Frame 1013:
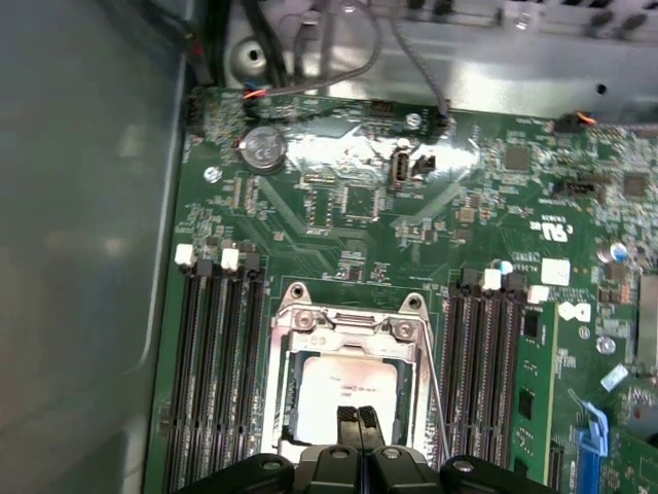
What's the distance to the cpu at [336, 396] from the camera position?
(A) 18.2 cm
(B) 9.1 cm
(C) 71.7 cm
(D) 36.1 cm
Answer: A
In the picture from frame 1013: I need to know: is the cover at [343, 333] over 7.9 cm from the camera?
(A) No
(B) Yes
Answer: B
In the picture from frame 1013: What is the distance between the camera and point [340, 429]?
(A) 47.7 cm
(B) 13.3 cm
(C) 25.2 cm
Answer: B
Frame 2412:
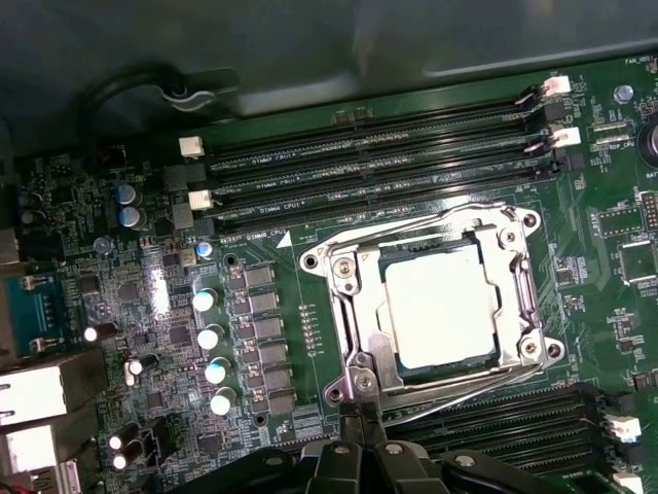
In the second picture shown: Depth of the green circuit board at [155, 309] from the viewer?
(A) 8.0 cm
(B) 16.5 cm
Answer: B
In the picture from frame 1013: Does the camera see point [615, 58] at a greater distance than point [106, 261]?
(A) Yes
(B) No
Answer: A
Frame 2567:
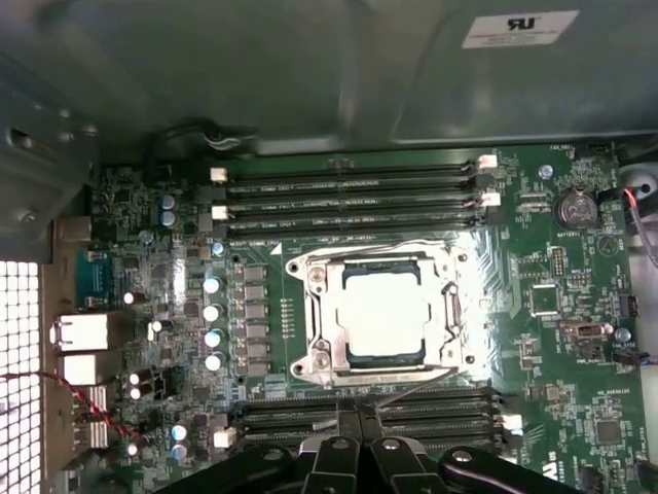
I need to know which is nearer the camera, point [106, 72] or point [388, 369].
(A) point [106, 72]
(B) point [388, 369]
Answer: A
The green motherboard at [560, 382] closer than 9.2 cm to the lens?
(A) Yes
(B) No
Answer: B
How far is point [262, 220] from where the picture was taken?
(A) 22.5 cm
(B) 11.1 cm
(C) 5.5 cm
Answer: A
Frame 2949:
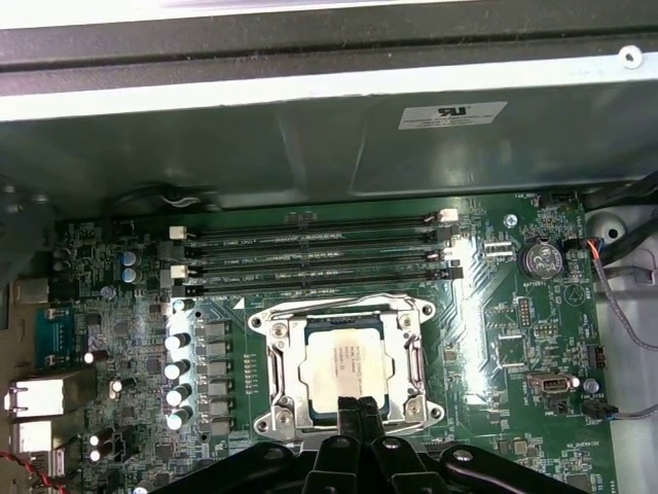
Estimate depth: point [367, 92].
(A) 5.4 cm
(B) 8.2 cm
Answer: B
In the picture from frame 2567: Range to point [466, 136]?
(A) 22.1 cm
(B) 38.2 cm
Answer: A
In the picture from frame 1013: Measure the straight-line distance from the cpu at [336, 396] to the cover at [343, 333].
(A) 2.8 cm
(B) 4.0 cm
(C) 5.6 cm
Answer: A
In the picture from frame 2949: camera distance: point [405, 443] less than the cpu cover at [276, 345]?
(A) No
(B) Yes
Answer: B
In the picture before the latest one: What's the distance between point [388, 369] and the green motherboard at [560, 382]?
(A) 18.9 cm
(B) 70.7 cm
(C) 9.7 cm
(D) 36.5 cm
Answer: C
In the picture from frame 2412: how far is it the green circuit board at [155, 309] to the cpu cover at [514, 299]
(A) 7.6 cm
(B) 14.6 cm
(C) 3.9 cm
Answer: B
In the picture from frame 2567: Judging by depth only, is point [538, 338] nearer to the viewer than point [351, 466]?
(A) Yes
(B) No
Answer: B
